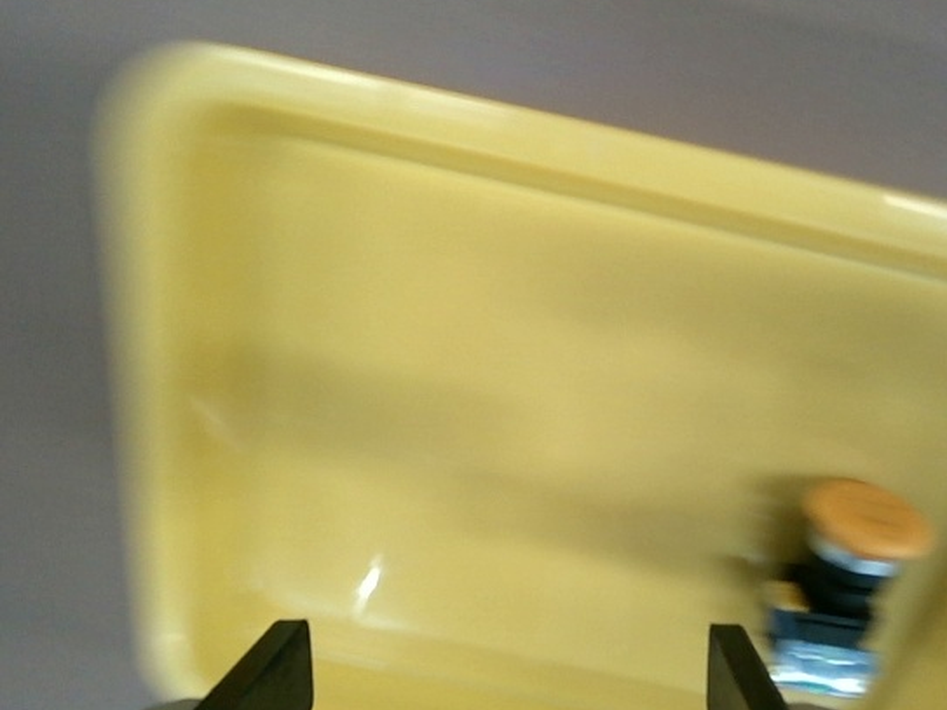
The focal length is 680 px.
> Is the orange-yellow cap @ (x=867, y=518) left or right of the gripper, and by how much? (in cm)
12 centimeters to the right, roughly.
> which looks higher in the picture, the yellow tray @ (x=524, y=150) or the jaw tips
The yellow tray @ (x=524, y=150) is higher in the picture.
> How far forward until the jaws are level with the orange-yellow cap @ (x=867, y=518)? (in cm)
7 centimeters.
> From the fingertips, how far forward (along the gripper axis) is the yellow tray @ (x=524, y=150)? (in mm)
36 millimeters more.
